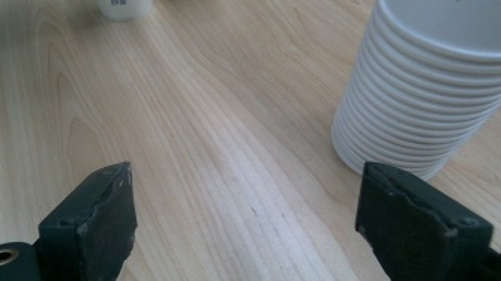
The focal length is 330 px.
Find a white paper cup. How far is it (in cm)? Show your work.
Position in the image: (123, 0)
Edge pixels: (98, 3), (152, 3)
Apparent span = 152 − 98 = 54 px
Actual span ≈ 5.1 cm
Depth = focal length × actual span ÷ apparent span = 330 × 5.1 ÷ 54 = 31.2 cm
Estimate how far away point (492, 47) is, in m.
0.122
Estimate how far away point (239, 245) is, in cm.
18.3
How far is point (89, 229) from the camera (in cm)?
6.7
